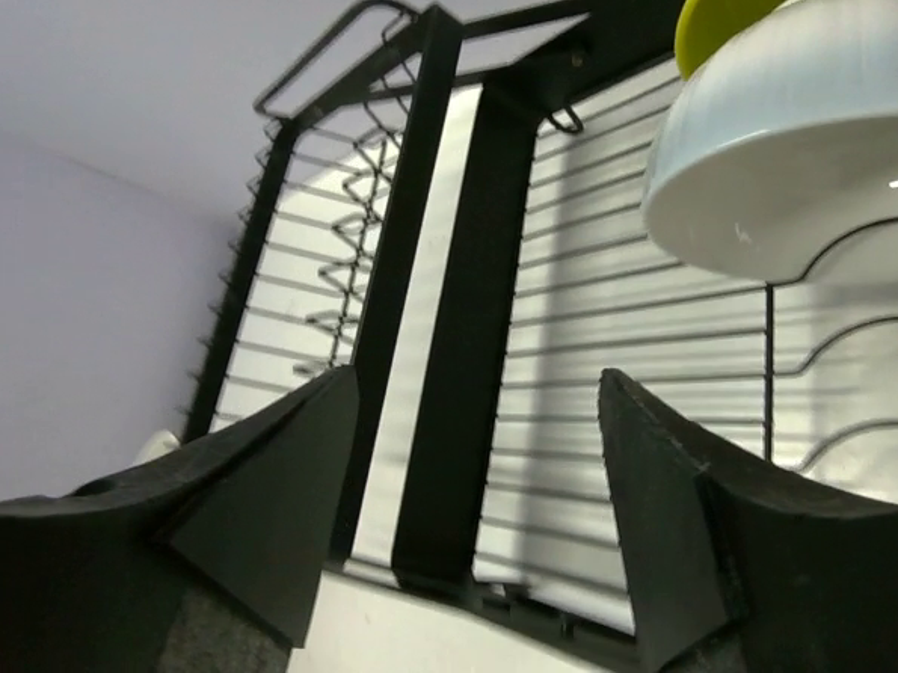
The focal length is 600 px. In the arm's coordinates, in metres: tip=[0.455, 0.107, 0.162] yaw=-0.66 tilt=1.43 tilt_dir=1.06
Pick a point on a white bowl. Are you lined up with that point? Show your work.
White bowl: pixel (820, 129)
Going straight down, the gripper lands at: (738, 470)
Offset right in the picture ≈ 0.085 m
Offset up in the picture ≈ 0.043 m
Picture right, in the arm's axes = (cos(yaw), sin(yaw)) = (cos(-0.66), sin(-0.66)) = (0.790, -0.613)
Picture up, in the arm's axes = (-sin(yaw), cos(yaw)) = (0.613, 0.790)
Move = offset right × picture right + offset up × picture up = 0.085 × (0.790, -0.613) + 0.043 × (0.613, 0.790) = (0.094, -0.018) m
Goal = tip + move = (0.455, 0.107) + (0.094, -0.018) = (0.549, 0.089) m
Length of the move = √(0.094² + (-0.018)²) = 0.096 m
Lined up (within 0.02 m)? 0.096 ≥ 0.02, so no
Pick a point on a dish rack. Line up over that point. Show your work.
Dish rack: pixel (559, 291)
Going straight down, the gripper lands at: (738, 470)
Offset right in the picture ≈ -0.083 m
Offset up in the picture ≈ 0.114 m
Picture right, in the arm's axes = (cos(yaw), sin(yaw)) = (cos(-0.66), sin(-0.66)) = (0.790, -0.613)
Picture up, in the arm's axes = (-sin(yaw), cos(yaw)) = (0.613, 0.790)
Move = offset right × picture right + offset up × picture up = -0.083 × (0.790, -0.613) + 0.114 × (0.613, 0.790) = (0.004, 0.141) m
Goal = tip + move = (0.455, 0.107) + (0.004, 0.141) = (0.459, 0.248) m
Length of the move = √(0.004² + 0.141²) = 0.141 m
Lined up before moving (within 0.02 m)? 0.141 ≥ 0.02, so no
